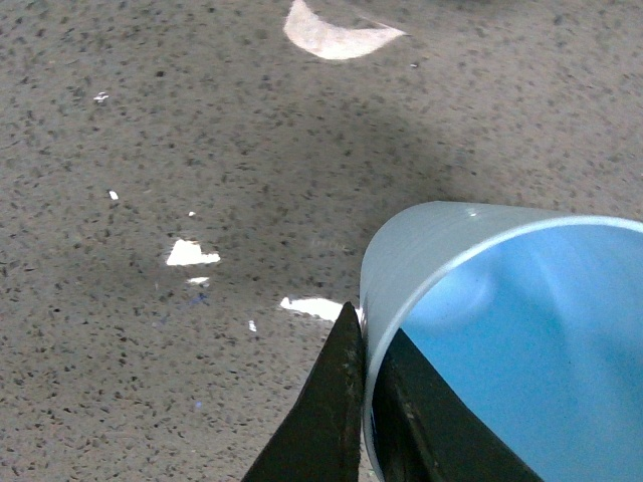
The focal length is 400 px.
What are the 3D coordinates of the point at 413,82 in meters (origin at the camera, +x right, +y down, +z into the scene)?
(0.036, -0.064, 0.155)

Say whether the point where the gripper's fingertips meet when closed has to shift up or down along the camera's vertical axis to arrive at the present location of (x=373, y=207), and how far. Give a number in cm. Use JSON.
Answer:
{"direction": "up", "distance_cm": 3.4}

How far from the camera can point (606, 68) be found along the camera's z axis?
17.0 cm

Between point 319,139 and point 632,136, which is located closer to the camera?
point 319,139

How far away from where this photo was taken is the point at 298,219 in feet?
0.51

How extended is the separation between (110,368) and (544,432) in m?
0.15

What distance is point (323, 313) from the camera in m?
0.16

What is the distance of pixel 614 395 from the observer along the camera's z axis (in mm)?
108

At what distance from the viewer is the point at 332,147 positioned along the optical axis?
153mm

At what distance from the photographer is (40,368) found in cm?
14.7

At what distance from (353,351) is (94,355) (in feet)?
0.39

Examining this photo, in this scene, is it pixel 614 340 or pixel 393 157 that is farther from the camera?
pixel 393 157

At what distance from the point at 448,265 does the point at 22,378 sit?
0.16 meters

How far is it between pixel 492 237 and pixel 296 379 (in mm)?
118

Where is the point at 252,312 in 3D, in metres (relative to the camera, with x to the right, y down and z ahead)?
(-0.027, 0.026, 0.158)

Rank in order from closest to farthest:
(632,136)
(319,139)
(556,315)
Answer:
(556,315)
(319,139)
(632,136)

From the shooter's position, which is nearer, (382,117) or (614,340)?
(614,340)

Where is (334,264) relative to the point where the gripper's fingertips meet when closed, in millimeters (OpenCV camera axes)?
(-5, -11, 59)

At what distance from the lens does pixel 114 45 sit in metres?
0.14

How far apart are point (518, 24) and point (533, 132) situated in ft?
0.14

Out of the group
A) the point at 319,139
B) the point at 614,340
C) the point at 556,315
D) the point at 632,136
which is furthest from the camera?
the point at 632,136

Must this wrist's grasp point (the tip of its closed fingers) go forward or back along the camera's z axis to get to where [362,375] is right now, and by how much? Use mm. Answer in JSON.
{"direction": "back", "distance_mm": 26}

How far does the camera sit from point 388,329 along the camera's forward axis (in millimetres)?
73

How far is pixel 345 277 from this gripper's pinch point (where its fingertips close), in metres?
0.06

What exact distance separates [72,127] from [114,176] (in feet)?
0.07

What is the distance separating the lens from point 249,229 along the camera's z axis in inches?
6.00

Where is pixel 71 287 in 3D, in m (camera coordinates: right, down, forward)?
(-0.090, 0.015, 0.144)
